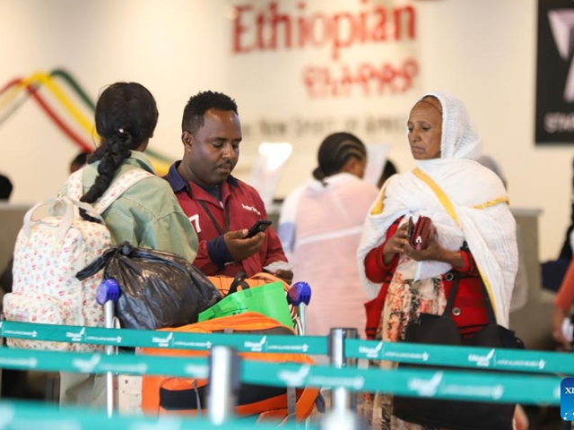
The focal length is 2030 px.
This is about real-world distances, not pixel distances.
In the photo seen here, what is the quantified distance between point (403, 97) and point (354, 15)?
913 mm

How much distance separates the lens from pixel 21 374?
37.7 ft

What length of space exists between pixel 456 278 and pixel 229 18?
12.2m

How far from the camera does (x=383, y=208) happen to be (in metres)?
7.26

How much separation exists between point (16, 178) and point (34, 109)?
0.73 metres

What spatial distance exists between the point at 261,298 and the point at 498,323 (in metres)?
1.03

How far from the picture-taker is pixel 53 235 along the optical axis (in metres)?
5.83

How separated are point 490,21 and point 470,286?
9.76 m

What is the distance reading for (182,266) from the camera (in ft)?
18.7

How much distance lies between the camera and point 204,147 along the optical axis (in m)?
6.70

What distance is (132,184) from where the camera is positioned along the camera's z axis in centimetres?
619

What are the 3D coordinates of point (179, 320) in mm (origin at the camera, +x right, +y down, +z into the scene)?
(-299, 295, 5672)

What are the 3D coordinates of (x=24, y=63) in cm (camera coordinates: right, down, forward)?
(-268, -155, 2070)

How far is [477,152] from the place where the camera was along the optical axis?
6.99m

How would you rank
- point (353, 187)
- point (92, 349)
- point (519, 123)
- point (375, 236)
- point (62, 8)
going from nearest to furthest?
point (92, 349)
point (375, 236)
point (353, 187)
point (519, 123)
point (62, 8)

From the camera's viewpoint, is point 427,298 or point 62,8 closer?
point 427,298

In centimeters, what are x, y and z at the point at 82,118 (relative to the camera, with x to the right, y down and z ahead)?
(-203, -96, 2009)

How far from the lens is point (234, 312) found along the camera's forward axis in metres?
5.78

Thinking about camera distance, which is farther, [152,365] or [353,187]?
[353,187]

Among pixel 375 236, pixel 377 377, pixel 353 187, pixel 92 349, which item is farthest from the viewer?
pixel 353 187

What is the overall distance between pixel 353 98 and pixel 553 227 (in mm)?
2503

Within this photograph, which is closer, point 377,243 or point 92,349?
point 92,349

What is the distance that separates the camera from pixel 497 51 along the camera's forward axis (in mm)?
16152
